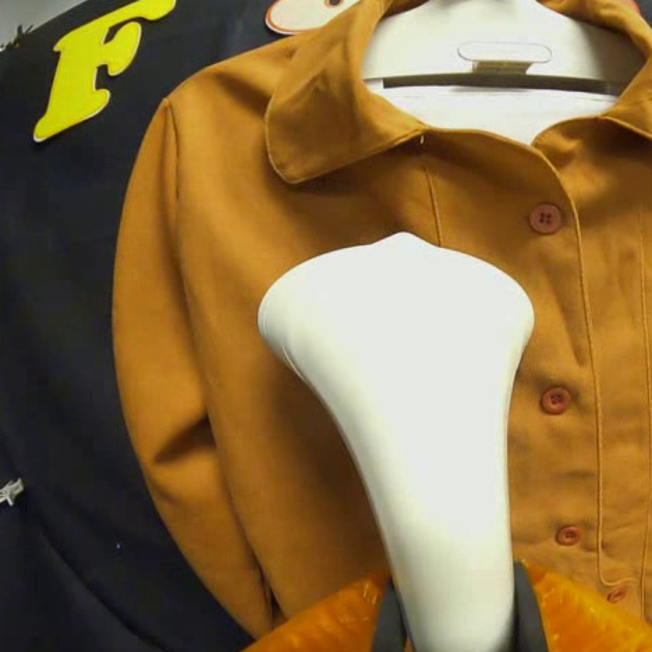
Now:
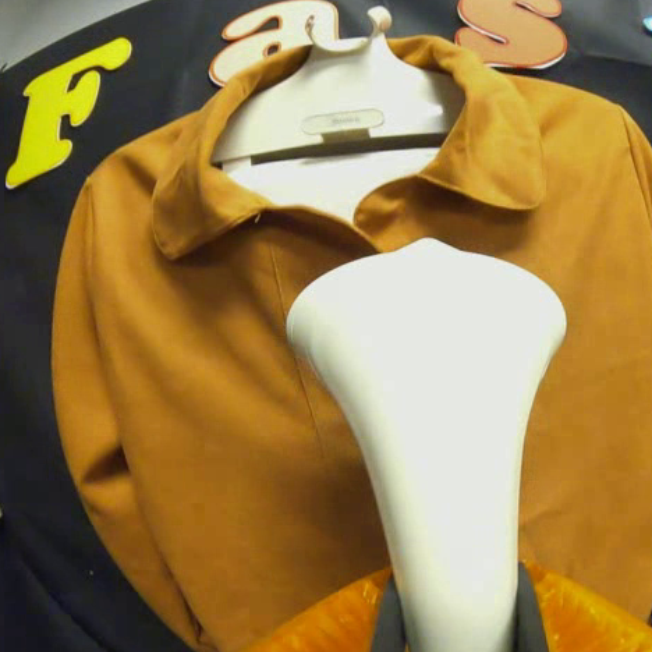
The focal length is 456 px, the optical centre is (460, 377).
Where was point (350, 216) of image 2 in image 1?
[532, 148]
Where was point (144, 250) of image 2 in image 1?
[250, 175]
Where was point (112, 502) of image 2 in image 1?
[190, 485]
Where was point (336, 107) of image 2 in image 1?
[493, 38]
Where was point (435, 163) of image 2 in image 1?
[620, 107]
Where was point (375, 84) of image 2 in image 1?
[523, 22]
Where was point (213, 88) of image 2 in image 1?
[275, 31]
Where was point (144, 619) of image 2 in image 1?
[175, 593]
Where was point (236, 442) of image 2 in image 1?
hidden
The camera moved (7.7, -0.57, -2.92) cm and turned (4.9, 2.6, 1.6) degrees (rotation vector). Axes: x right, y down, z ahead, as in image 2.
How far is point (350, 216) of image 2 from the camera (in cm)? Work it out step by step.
Match in image 1: (532, 148)
Lens distortion: too large to triangulate
Estimated depth: about 22.9 cm
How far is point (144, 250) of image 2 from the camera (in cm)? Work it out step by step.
Match in image 1: (250, 175)
Lens distortion: too large to triangulate
Estimated depth: about 21.1 cm
